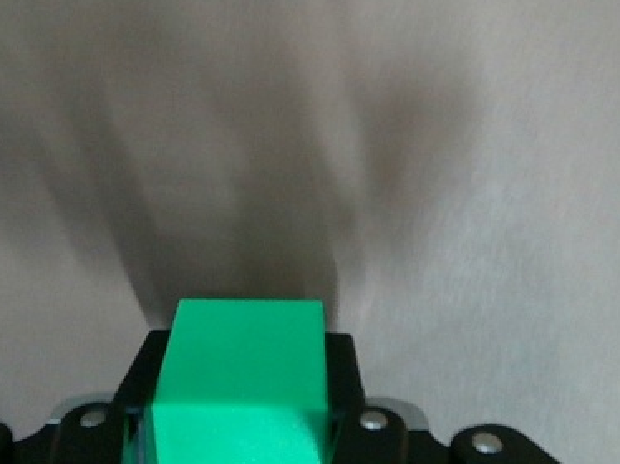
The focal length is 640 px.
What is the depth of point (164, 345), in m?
0.152
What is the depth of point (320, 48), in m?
0.139
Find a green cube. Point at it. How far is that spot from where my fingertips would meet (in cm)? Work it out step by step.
Where the fingertips would meet: at (249, 397), depth ≈ 16.4 cm
Green cube: at (242, 395), depth ≈ 12.6 cm
Ahead = object depth − fingertip depth = 12.6 − 16.4 = -3.8 cm
Right of the fingertips ≈ 0.1 cm
Down from the fingertips ≈ -1.5 cm
Total distance = √(ahead² + right² + down²) = √((-3.8)² + 0.1² + (-1.5)²) = 4.1 cm
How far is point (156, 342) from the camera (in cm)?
15.4
